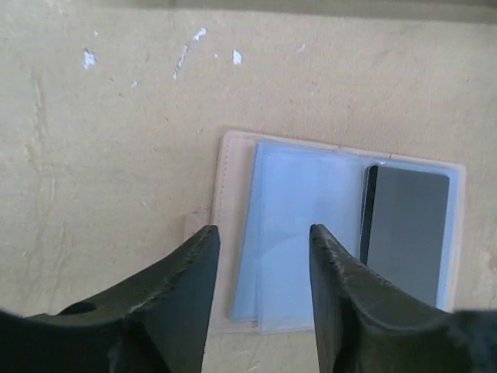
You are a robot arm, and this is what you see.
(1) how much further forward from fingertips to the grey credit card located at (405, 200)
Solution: It's 57 millimetres.
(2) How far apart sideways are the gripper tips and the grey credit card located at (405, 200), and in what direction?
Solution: Estimate: 79 millimetres to the right.
